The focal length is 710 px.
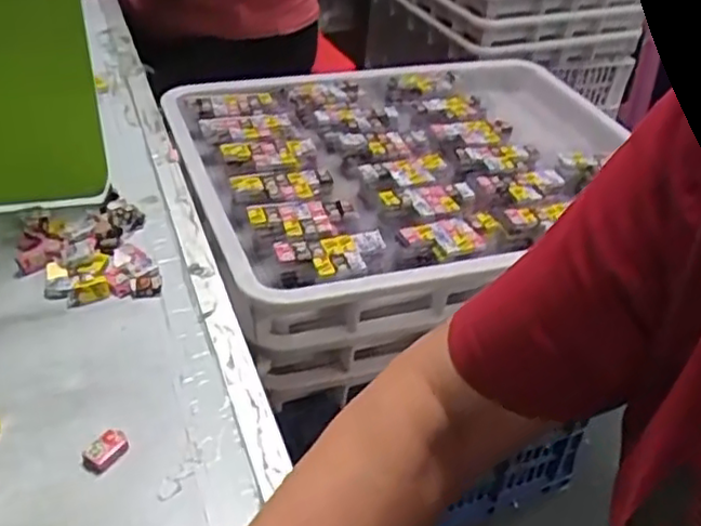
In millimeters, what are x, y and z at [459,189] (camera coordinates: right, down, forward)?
(137, -92, 889)

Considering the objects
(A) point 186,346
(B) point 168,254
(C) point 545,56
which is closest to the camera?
(A) point 186,346

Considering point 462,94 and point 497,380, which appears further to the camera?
point 462,94

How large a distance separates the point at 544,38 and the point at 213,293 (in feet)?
4.564

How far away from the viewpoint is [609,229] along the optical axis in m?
0.288

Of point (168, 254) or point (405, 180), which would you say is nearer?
point (168, 254)

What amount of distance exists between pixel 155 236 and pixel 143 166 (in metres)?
0.483

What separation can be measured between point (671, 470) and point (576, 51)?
68.39 inches

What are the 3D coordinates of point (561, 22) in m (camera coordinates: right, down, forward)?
(0.514, -0.585, 1.715)

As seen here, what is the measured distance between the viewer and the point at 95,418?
47.8 centimetres

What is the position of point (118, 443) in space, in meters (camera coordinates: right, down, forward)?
(-0.152, 0.118, 0.461)

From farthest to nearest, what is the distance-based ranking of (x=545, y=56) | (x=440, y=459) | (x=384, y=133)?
(x=545, y=56), (x=384, y=133), (x=440, y=459)

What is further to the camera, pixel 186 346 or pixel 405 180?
pixel 405 180

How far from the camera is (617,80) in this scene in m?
1.973

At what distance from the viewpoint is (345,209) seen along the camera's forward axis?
824mm

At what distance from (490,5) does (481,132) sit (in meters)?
0.796

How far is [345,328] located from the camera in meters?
0.755

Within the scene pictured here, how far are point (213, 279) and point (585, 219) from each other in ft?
1.262

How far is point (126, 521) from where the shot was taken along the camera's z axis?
42.2cm

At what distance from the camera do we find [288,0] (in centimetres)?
136.9

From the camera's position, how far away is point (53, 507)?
1.391 feet

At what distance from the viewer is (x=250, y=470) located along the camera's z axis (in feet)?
1.498

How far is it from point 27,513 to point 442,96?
2.876ft
